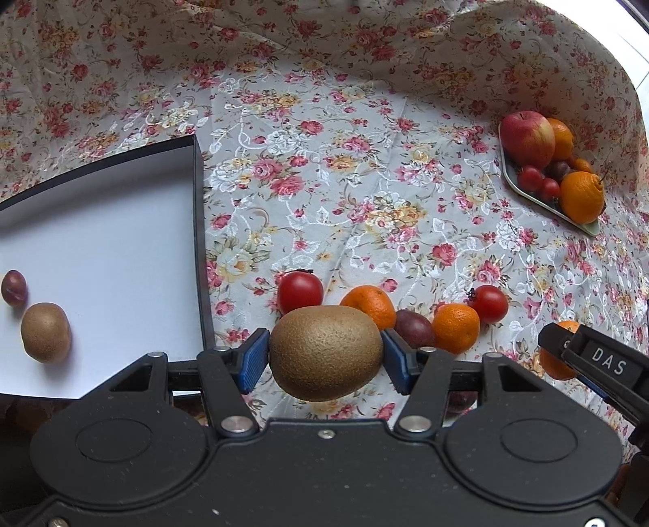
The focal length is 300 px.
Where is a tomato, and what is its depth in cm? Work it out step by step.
Location: (300, 288)
Edges: (277, 295), (322, 283)
Apparent size = √((322 − 277)² + (295 − 283)²) = 47 px
Real size ≈ 3.2 cm
Distance = focal length × real size ÷ apparent size = 300 × 3.2 ÷ 47 = 20.4 cm
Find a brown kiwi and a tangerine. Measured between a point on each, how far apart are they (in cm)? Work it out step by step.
Brown kiwi: at (325, 352), depth ≈ 11.3 cm
Tangerine: at (372, 300), depth ≈ 19.7 cm
Gap across the image ≈ 3.2 cm
Depth gap = 19.7 − 11.3 = 8.4 cm
Distance = √(gap across the image² + depth gap²) = √(3.2² + 8.4²) = 9.0 cm
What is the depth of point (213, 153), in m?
0.28
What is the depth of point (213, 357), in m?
0.09
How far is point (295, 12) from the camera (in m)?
0.29
